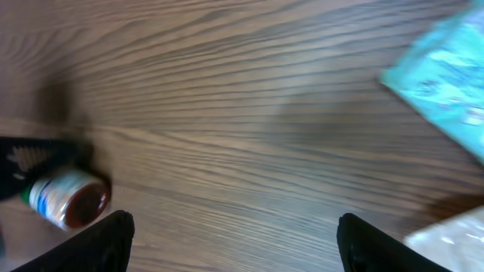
What planar nudge makes the fingers point straight at the teal packet near (434, 78)? (in centimetres)
Right: 12.2 cm, up: 4.0 cm.
What's the distance from the claw tips to the green-lidded grocery jar near (68, 196)? (in centimetres)
27.6 cm.
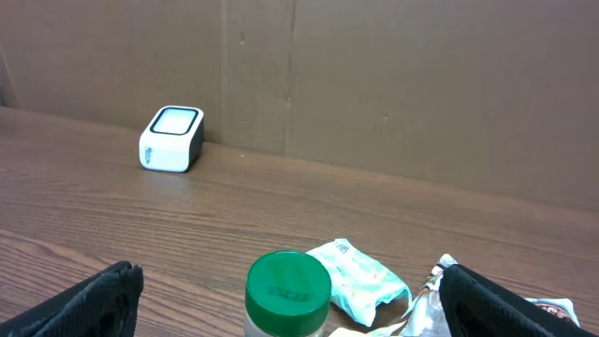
What planar nudge makes the fingers point straight at the jar near (287, 285)? (in centimetres)
Left: 0.7 cm, down: 10.1 cm.
What's the distance from the claw tips to the teal packet near (367, 285)? (in centimetres)
23.5 cm.
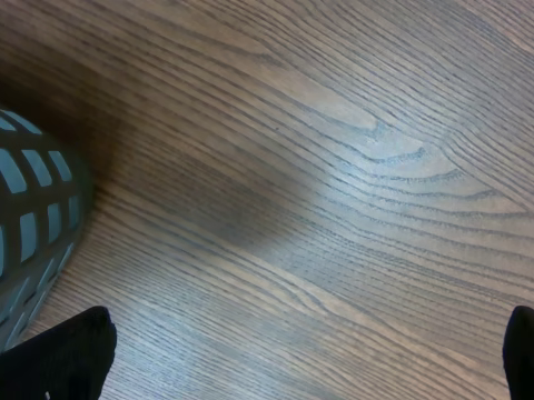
What planar nudge makes the fingers point straight at the grey basket near (11, 181)? (in centimetres)
Left: 10.5 cm, up: 1.9 cm.
